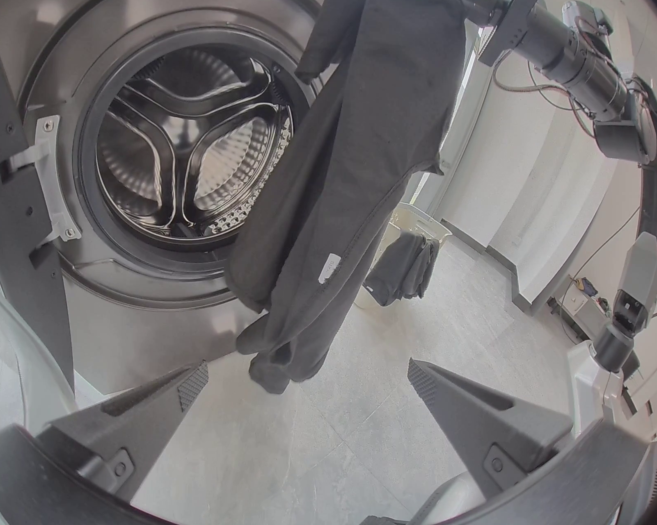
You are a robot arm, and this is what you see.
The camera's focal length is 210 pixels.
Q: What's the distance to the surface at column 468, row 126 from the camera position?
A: Roughly 1631 millimeters.
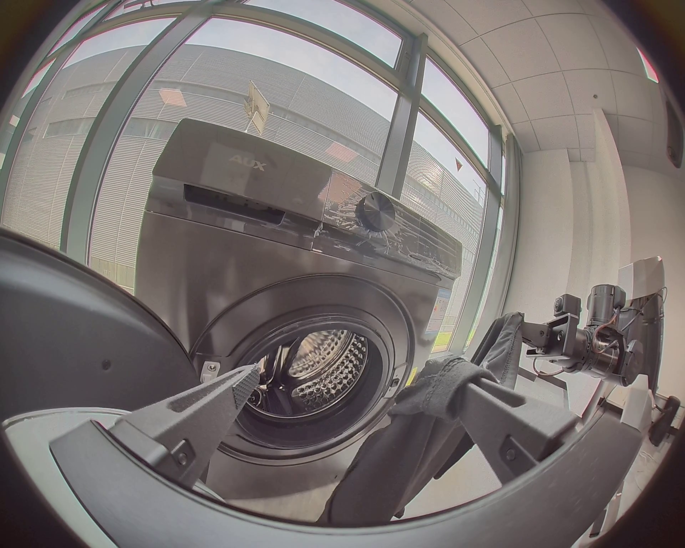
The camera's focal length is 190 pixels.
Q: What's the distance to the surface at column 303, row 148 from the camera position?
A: Roughly 818 millimeters.
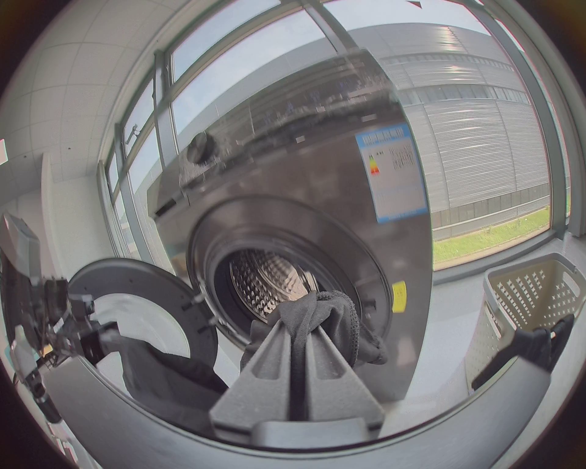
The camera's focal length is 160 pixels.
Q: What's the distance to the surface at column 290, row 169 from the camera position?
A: Roughly 200 millimeters.
